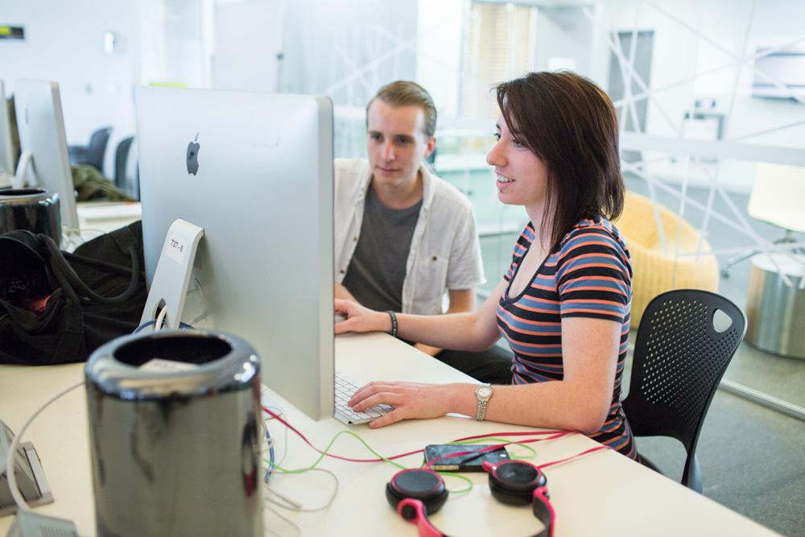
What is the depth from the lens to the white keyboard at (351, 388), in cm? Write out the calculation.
Edge pixels: (335, 374), (391, 410)
Real size across the view ≈ 11.6 cm
Size in pixels = sqrt((391 - 335)^2 + (410 - 374)^2) = 67 px
Focal length ≈ 730 px
Distance = focal length * real size / size in pixels = 730 * 11.6 / 67 = 126.4 cm
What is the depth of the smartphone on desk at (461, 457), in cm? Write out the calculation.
Edge pixels: (423, 457), (510, 458)
Real size across the view ≈ 12.9 cm
Size in pixels = sqrt((510 - 423)^2 + (458 - 457)^2) = 87 px
Distance = focal length * real size / size in pixels = 730 * 12.9 / 87 = 108.2 cm
